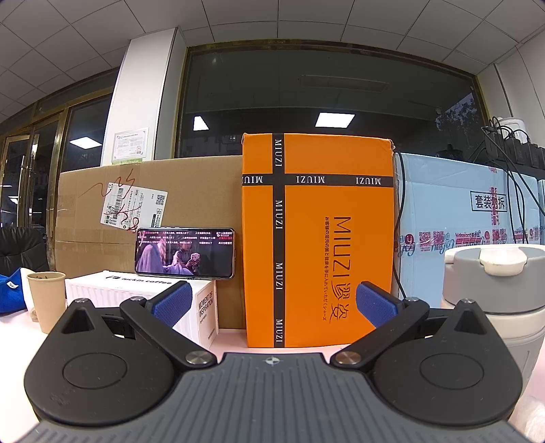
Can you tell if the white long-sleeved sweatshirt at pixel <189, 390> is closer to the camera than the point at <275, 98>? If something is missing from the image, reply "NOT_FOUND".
NOT_FOUND
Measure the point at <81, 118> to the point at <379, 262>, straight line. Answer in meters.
3.21 m
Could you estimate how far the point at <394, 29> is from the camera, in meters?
1.64 m
